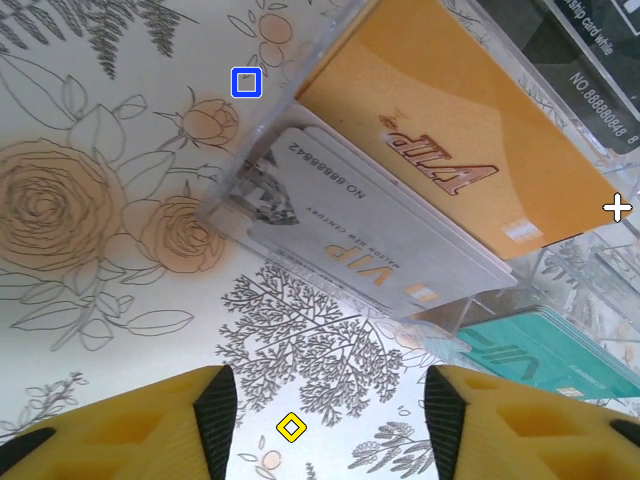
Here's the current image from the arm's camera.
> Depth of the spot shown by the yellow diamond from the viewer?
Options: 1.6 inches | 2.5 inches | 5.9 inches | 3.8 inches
5.9 inches
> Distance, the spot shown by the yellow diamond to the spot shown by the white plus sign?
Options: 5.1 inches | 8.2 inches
5.1 inches
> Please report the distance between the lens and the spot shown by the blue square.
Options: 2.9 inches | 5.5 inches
5.5 inches
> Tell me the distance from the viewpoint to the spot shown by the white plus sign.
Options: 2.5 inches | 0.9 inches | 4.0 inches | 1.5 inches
4.0 inches
